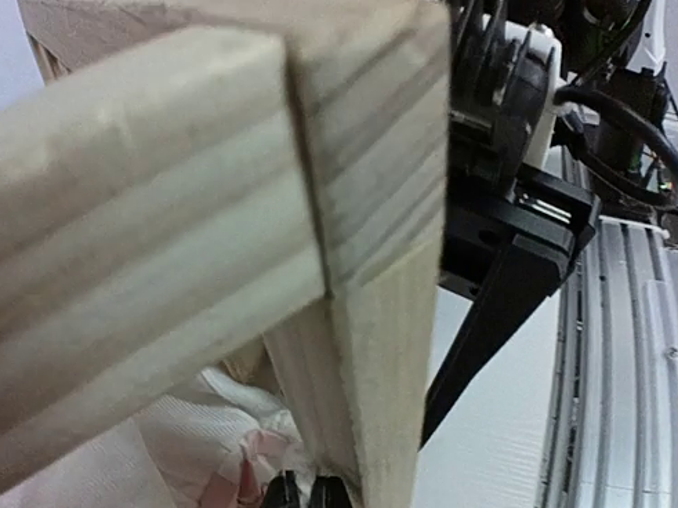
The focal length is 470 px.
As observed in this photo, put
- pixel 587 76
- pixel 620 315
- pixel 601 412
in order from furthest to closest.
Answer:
pixel 620 315, pixel 601 412, pixel 587 76

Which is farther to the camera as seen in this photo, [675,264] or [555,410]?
[675,264]

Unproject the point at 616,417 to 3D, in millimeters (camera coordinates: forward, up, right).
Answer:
(289, -118, 204)

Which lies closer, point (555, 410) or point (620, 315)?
point (555, 410)

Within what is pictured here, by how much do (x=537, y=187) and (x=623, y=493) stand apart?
23.9 cm

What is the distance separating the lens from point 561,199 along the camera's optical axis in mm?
148

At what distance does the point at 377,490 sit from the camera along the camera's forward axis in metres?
0.088

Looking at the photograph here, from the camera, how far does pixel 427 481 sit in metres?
0.284

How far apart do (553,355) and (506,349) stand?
4.0 cm

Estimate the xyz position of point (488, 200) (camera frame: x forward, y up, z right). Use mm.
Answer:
(149, 17, 49)

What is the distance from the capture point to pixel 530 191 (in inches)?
6.02

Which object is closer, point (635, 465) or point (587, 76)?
point (587, 76)

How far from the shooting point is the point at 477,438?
0.304m

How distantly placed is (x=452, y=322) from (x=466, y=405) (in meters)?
0.069

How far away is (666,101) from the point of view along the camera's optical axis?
1.320 feet

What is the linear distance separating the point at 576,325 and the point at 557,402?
0.079m

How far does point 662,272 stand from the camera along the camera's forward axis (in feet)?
1.258

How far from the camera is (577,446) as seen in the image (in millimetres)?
283

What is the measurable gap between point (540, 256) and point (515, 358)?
238 mm

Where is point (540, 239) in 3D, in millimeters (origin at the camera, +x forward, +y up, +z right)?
(141, 5, 64)

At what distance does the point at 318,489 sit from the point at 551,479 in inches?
10.30

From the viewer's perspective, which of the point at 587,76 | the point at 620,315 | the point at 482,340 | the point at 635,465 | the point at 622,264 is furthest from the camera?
the point at 622,264

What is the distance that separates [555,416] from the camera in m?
0.307
